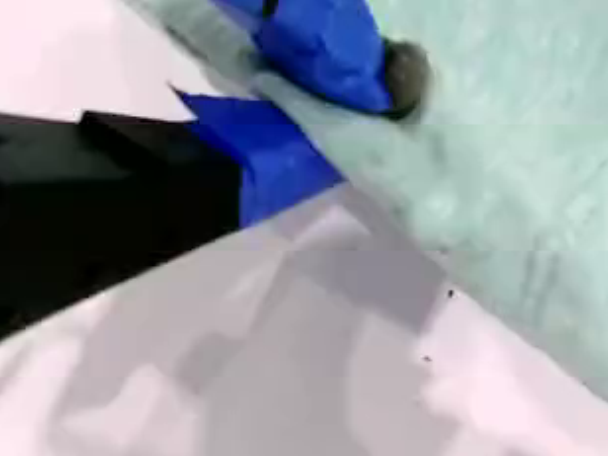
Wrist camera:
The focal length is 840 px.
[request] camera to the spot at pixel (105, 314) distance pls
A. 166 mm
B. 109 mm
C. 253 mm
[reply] A. 166 mm
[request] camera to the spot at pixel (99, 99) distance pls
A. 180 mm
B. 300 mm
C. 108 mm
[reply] A. 180 mm
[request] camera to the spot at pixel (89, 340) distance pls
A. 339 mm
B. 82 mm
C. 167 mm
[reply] C. 167 mm
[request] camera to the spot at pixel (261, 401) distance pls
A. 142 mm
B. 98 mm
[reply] A. 142 mm
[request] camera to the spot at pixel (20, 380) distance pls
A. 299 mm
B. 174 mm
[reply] B. 174 mm
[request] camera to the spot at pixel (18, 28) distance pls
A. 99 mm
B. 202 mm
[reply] B. 202 mm
